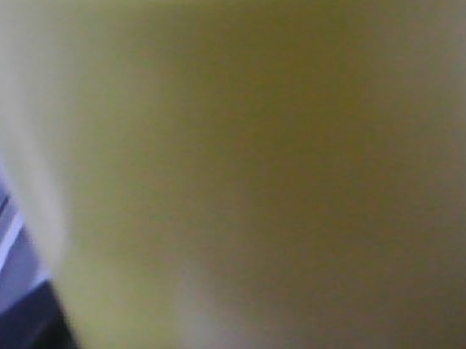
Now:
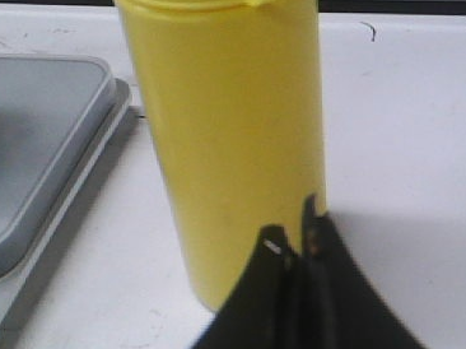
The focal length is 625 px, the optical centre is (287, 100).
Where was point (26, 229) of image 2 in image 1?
out of view
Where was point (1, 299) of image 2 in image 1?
out of view
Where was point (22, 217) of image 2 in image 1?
out of view
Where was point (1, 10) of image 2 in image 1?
out of view
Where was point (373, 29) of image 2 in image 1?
hidden
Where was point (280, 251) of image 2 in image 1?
on the gripper
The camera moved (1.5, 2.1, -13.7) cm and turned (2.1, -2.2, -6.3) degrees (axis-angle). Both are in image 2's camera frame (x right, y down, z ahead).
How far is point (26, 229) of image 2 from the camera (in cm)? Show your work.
In image 1: out of view, so can't triangulate
Depth by eye ≈ 26.5 cm
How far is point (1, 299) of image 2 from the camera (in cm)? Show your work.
In image 1: out of view, so can't triangulate
Depth by eye ≈ 24.9 cm
